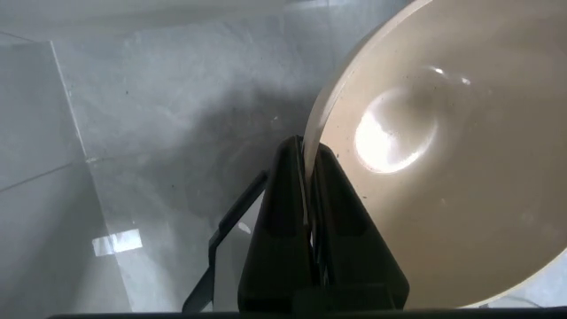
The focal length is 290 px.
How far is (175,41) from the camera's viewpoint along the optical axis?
561 millimetres

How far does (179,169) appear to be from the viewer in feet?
2.073

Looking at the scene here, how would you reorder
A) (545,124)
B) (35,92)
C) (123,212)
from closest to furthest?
1. (545,124)
2. (35,92)
3. (123,212)

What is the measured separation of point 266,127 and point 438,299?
52.2cm

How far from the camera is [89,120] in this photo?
0.571 metres

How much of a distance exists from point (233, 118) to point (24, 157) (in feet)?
1.161

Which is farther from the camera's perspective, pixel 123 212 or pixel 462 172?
pixel 123 212

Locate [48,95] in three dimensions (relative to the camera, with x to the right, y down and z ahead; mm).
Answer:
(-417, -118, 510)

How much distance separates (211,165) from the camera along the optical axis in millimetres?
641

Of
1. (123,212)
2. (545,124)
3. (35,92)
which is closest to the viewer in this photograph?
(545,124)

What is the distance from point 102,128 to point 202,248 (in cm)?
34.6

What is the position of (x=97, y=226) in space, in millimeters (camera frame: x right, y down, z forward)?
(-397, 138, 616)

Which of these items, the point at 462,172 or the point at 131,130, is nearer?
the point at 462,172

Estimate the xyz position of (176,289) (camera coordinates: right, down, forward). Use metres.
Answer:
(-0.268, 0.320, 0.725)

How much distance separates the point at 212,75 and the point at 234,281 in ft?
1.293

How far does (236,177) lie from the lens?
663 mm

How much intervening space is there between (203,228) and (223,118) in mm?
266

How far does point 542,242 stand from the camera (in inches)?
6.40

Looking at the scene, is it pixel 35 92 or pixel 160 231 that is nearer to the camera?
pixel 35 92

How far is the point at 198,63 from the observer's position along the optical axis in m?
0.579

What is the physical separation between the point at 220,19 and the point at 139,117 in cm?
25.4

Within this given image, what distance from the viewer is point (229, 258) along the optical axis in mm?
457

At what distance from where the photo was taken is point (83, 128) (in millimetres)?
573
